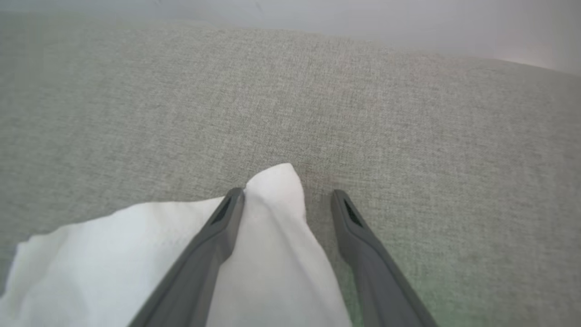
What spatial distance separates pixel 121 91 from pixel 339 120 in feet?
0.46

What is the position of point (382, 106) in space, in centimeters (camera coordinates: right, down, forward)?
(5.5, -3.3, 13.1)

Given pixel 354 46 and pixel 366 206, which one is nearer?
pixel 366 206

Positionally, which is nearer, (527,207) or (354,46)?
(527,207)

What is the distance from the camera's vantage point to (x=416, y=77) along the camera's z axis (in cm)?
14.1

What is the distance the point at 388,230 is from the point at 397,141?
5.0 centimetres

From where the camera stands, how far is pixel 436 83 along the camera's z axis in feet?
0.45

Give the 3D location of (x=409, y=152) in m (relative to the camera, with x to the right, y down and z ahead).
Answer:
(0.064, -0.006, 0.119)

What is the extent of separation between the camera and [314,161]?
11.7 cm

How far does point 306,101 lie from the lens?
133mm

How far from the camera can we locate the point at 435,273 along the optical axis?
9.4 cm

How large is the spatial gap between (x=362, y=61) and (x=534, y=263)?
0.14 meters

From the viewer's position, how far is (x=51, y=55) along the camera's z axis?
161 millimetres

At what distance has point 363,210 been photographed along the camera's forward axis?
0.10m

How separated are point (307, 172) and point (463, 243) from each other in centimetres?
7.7

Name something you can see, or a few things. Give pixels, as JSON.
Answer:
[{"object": "sleeve", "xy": [113, 254]}]

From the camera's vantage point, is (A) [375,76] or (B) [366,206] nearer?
(B) [366,206]

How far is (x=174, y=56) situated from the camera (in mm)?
155
